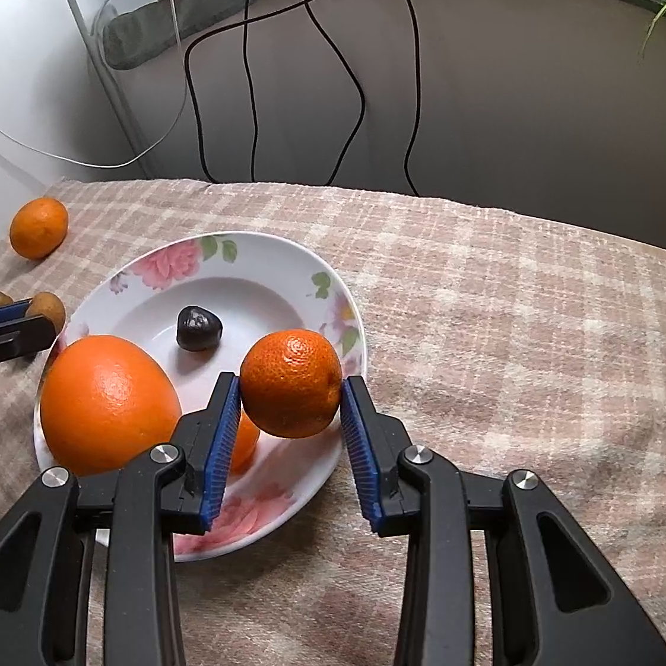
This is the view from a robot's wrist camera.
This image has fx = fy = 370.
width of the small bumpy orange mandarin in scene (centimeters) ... 3.3
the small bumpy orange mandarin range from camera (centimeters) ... 10.8
